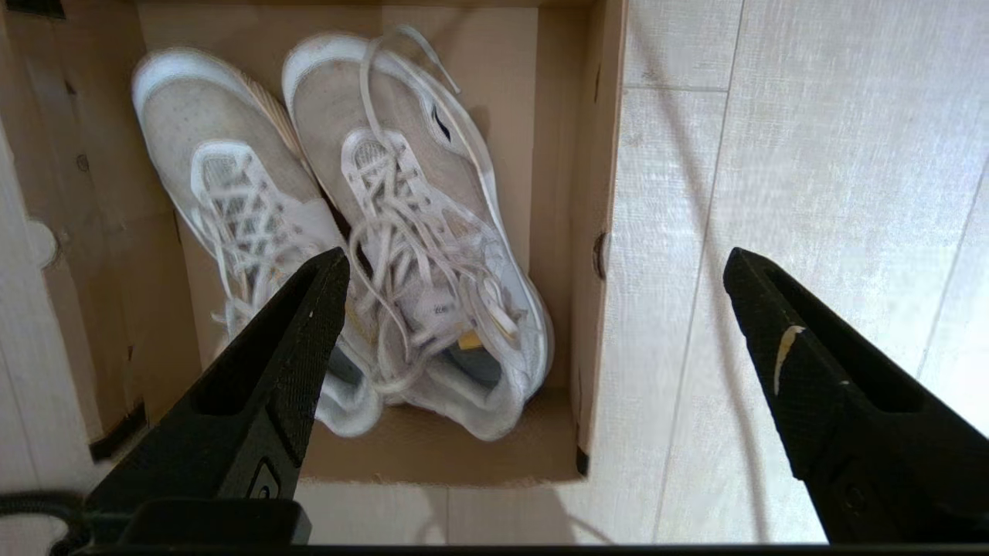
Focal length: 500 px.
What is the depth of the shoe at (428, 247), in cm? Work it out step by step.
Physical size ~ 26.5 cm
Edge pixels: (363, 39), (488, 439)
Apparent size = sqrt((488 - 363)**2 + (439 - 39)**2) = 419 px
Depth = focal length * physical size / apparent size = 500 * 26.5 / 419 = 31.6 cm
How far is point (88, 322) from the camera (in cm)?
31.0
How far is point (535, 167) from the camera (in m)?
0.378
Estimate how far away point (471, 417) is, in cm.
31.8
